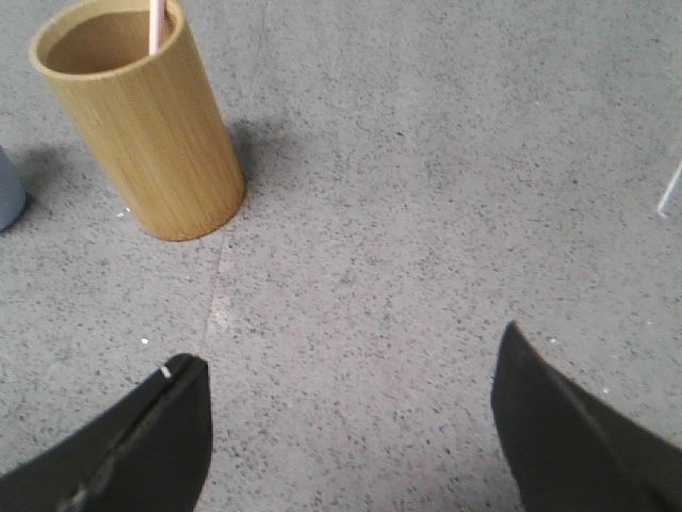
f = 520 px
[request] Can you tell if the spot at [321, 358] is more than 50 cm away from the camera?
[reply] Nope
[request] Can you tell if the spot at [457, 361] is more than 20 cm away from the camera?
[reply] Yep
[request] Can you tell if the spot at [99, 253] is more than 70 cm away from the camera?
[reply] Nope
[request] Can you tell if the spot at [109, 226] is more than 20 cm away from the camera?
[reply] Yep
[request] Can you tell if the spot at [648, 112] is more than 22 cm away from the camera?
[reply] Yep
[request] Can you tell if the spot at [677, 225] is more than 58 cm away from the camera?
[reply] Nope
